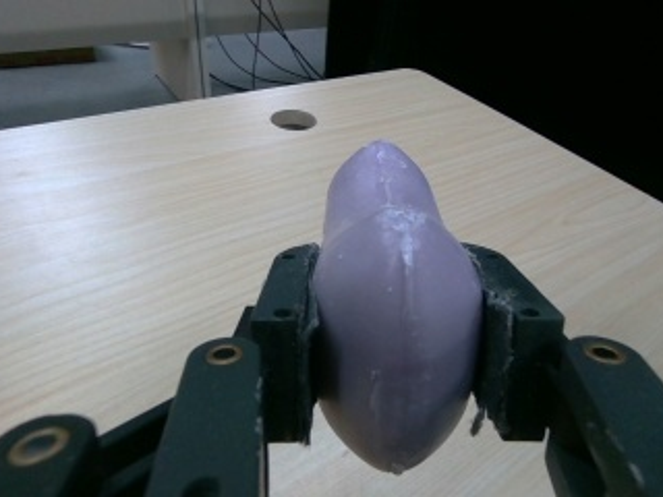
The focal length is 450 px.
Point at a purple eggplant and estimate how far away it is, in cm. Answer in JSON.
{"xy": [394, 311], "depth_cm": 7.3}
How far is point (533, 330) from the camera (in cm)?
7.4
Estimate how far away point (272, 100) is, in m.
0.531
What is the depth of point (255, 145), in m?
0.445
